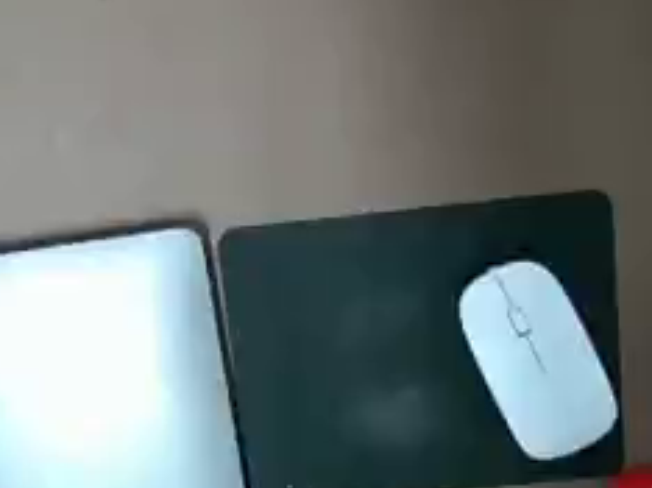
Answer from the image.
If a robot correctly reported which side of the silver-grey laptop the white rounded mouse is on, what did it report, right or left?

right

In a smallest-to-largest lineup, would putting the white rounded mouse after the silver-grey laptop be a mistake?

yes

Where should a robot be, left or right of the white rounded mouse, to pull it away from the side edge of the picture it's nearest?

left

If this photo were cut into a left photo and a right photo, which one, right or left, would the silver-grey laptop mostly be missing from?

right

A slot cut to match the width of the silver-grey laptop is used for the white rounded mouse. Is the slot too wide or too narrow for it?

too wide

